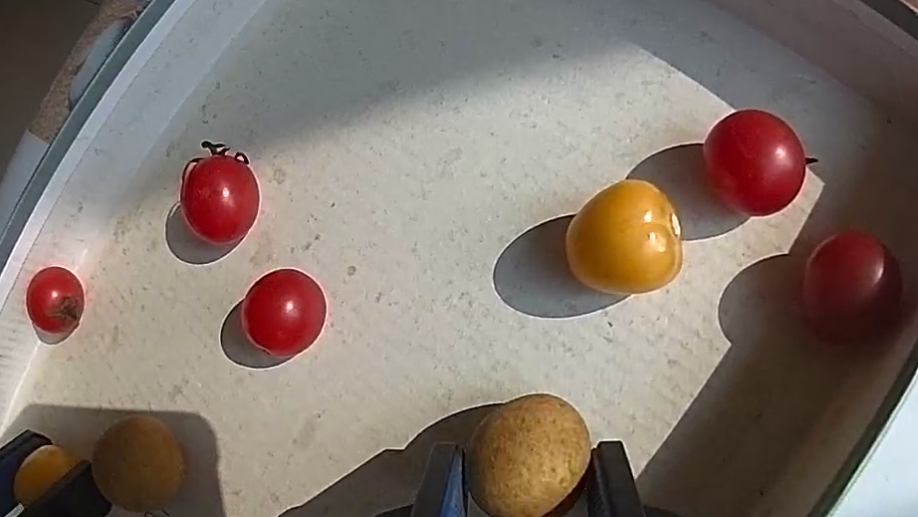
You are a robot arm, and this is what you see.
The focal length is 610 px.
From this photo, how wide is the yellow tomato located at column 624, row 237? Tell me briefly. Looks like 0.9 inches.
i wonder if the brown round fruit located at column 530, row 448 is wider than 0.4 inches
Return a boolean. true
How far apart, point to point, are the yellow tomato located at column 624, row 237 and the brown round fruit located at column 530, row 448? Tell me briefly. Estimated: 1.7 inches.
